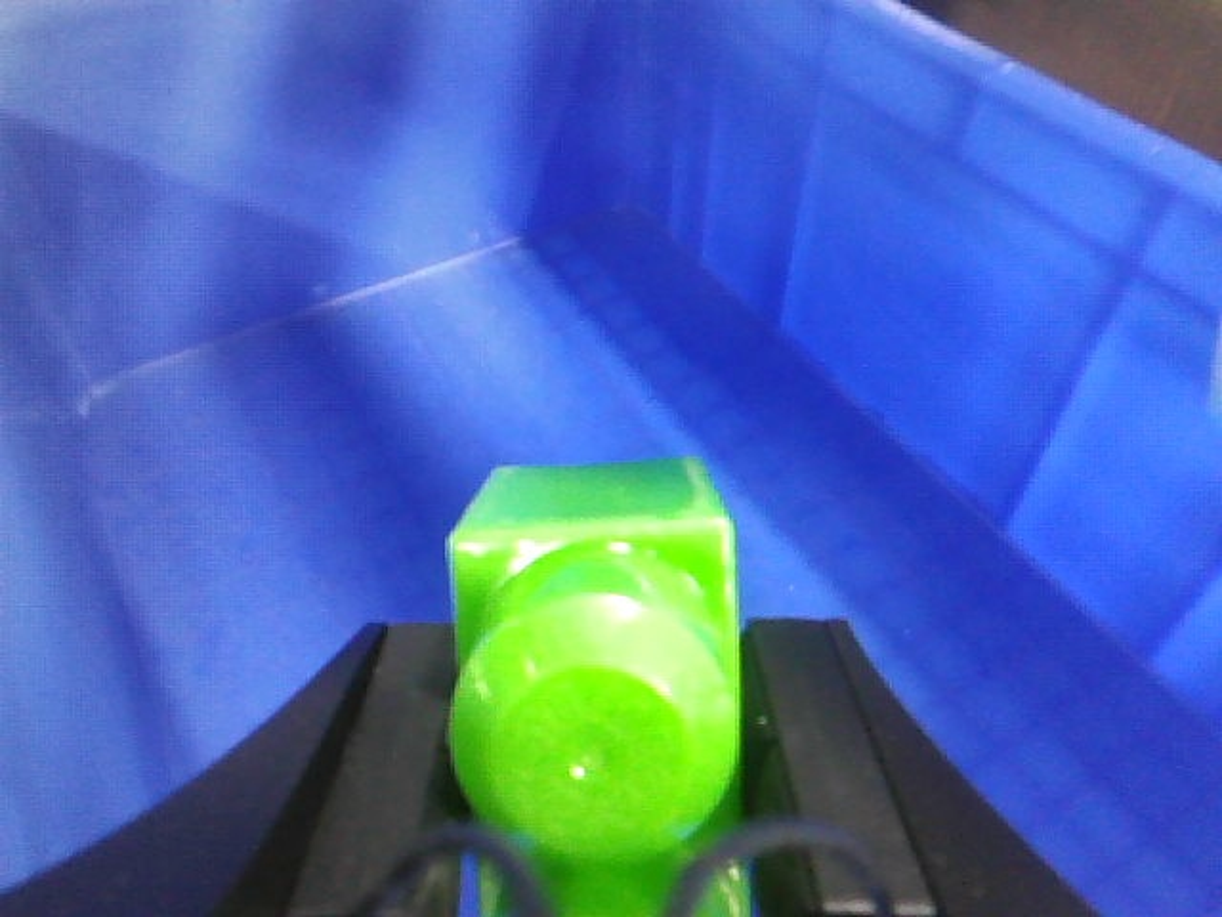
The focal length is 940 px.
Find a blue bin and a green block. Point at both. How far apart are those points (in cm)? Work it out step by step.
Blue bin: at (340, 258), depth: about 44.8 cm
Green block: at (596, 591), depth: about 9.3 cm
Difference in the image plane: about 14.9 cm
Depth difference = 44.8 - 9.3 = 35.5 cm
Distance = sqrt(difference in the image plane^2 + depth difference^2) = sqrt(14.9^2 + 35.5^2) = 38.5 cm
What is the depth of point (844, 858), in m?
0.071
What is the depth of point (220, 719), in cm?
32.4
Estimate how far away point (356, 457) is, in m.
0.396
